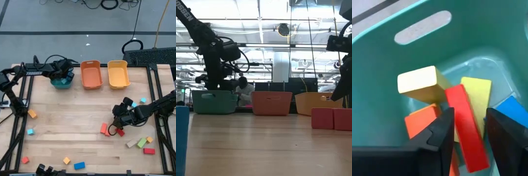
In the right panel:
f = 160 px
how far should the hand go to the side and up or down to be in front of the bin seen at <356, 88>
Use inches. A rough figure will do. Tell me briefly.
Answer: 3 in to the left and 1 in up.
